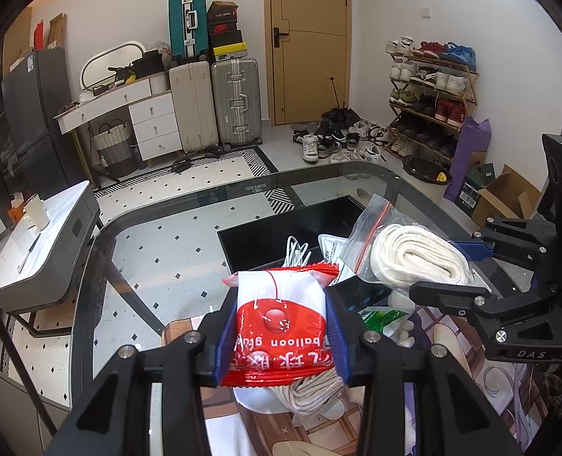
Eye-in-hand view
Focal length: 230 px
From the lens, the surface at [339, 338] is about 3.2 inches away.
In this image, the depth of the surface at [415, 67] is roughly 43.8 inches.
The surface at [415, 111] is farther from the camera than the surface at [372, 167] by 29.0 inches.
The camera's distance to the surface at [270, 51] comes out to 66.6 inches.
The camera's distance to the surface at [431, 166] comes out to 35.9 inches.
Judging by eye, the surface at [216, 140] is 65.8 inches from the camera.
